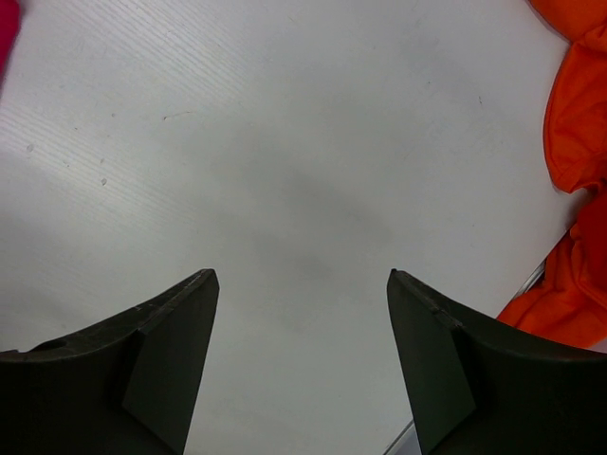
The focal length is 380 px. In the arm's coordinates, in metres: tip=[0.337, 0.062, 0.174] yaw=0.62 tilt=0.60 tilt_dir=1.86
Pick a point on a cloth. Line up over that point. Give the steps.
Cloth: pixel (563, 312)
Spot straight below the gripper: (258, 193)
Gap right in the picture ≈ 0.308 m
Gap up in the picture ≈ -0.137 m
Picture right, in the arm's axes = (cos(yaw), sin(yaw)) = (cos(0.62), sin(0.62)) = (0.814, 0.581)
Picture up, in the arm's axes = (-sin(yaw), cos(yaw)) = (-0.581, 0.814)
Move = gap right * picture right + gap up * picture up = 0.308 * (0.814, 0.581) + (-0.137) * (-0.581, 0.814) = (0.330, 0.067) m
Target = tip + move = (0.337, 0.062) + (0.330, 0.067) = (0.667, 0.129) m
Distance to move = sqrt(0.330^2 + 0.067^2) = 0.337 m
Lined up before the move (within 0.02 m)? 0.337 >= 0.02, so no
